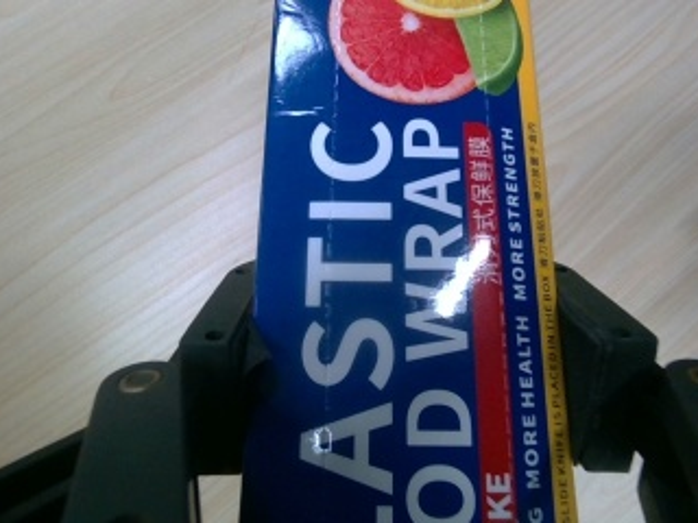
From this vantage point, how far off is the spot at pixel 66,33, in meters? around 0.251 metres
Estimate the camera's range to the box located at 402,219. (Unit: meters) around 0.086 metres
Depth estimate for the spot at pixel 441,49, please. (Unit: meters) around 0.097 metres
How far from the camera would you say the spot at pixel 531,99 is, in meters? around 0.094 metres
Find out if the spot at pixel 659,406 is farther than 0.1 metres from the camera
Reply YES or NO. NO
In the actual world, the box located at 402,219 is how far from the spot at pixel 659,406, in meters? around 0.049 metres
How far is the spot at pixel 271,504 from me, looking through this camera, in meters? around 0.074 metres
